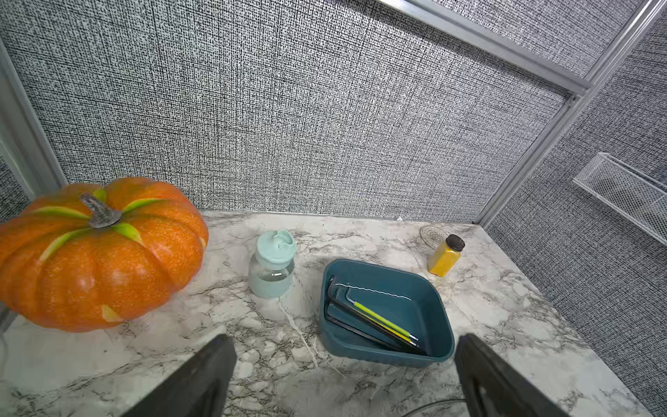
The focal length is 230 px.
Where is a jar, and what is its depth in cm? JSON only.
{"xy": [272, 261], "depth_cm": 37.5}
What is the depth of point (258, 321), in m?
0.392
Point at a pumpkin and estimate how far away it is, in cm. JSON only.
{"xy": [103, 249], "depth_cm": 27.8}
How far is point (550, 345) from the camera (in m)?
0.543
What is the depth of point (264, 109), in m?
0.487
